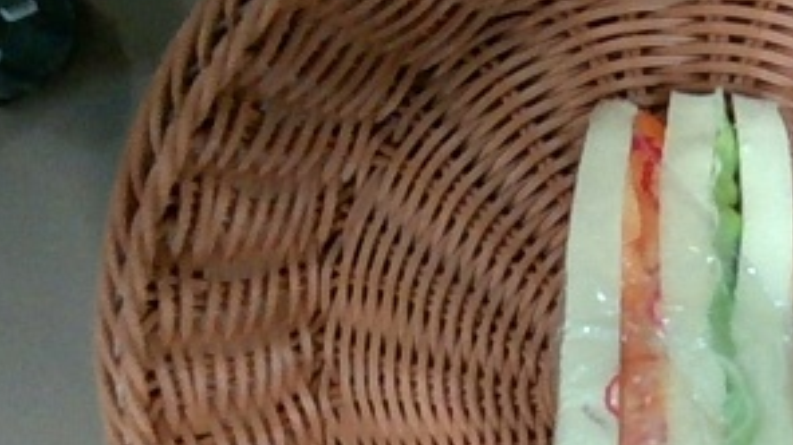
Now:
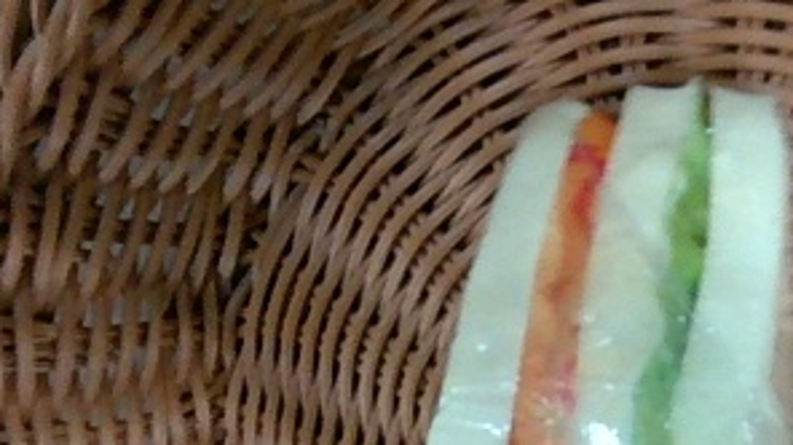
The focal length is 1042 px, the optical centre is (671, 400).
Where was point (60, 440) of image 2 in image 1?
[209, 368]
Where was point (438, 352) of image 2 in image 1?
[493, 292]
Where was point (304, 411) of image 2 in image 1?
[386, 342]
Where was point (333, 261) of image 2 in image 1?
[406, 226]
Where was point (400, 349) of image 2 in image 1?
[461, 292]
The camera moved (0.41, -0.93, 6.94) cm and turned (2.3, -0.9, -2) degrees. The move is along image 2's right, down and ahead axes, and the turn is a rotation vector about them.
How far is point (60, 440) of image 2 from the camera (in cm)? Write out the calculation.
Same point in image 1: (209, 368)
Lens distortion: small
Without the rotation = (209, 368) rotated by (-2.3, 0.9, 2) degrees = (229, 394)
Disparity in x = 229 - 60 = 169 px
Pixels from centre = 229 - 671 = -442 px
Depth = (focal length * move right - pixels from centre * move ahead) / disparity = (1042 * 0.41 - (-442) * 6.94) / 169 = (427.22 - (-3067.48)) / 169 = 3494.7 / 169 = 20.7 cm
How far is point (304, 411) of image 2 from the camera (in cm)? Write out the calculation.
Same point in image 1: (386, 342)
Lens distortion: small
Without the rotation = (386, 342) rotated by (-2.3, 0.9, 2) degrees = (405, 374)
Disparity in x = 405 - 304 = 101 px
Pixels from centre = 405 - 671 = -266 px
Depth = (focal length * move right - pixels from centre * move ahead) / disparity = (1042 * 0.41 - (-266) * 6.94) / 101 = (427.22 - (-1846.04)) / 101 = 2273.26 / 101 = 22.5 cm
